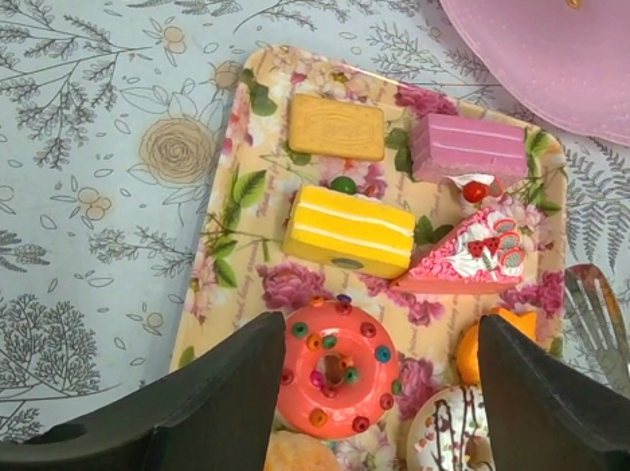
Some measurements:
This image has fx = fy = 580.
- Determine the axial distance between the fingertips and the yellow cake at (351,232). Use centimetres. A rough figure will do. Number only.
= 12
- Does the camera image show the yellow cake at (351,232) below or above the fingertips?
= above
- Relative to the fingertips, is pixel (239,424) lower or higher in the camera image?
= lower
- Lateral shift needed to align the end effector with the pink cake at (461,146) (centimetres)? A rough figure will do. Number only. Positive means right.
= 4
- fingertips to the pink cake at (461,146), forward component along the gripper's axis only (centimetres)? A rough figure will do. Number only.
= 18
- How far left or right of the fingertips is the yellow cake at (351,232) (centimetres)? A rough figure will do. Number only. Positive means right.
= -2
